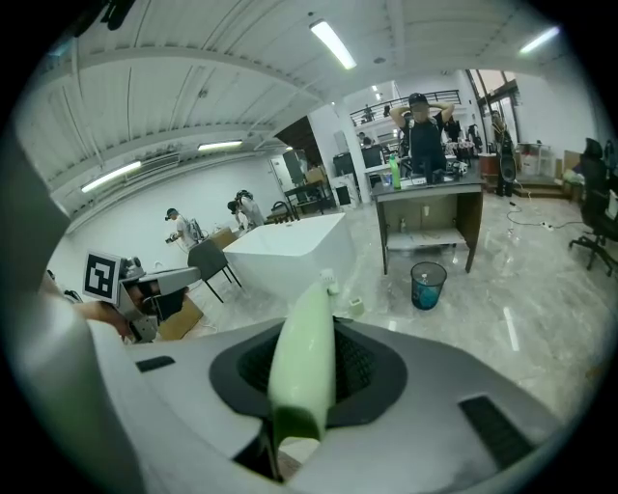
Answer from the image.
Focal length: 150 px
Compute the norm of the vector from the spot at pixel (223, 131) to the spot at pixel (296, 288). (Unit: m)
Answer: approximately 3.63 metres
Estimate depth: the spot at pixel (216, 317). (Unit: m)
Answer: approximately 1.50 metres
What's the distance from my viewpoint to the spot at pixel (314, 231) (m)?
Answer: approximately 1.27 metres
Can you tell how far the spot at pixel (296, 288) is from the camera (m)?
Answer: approximately 1.18 metres
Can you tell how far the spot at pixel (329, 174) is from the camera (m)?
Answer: approximately 3.77 metres
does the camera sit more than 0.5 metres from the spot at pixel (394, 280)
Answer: yes
